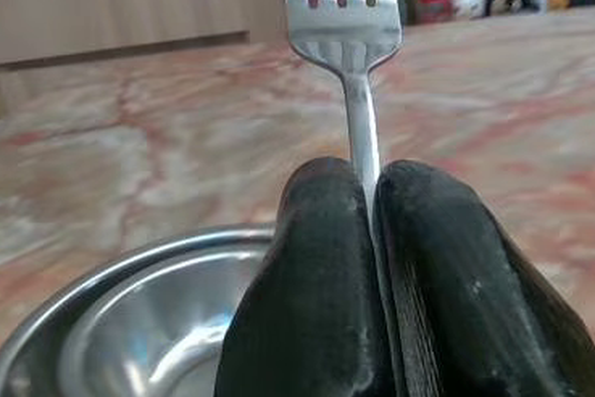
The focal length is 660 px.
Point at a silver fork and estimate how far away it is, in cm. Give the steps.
Pixel: (345, 39)
Edge pixels: (291, 39), (400, 30)
Span in pixels = √((400 − 291)² + (39 − 30)²) = 109 px
Real span ≈ 2.1 cm
Distance from the camera = focal length × real span ÷ span in pixels = 660 × 2.1 ÷ 109 = 12.7 cm
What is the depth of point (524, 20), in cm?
83.2
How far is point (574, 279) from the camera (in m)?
0.31
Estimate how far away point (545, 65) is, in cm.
64.4
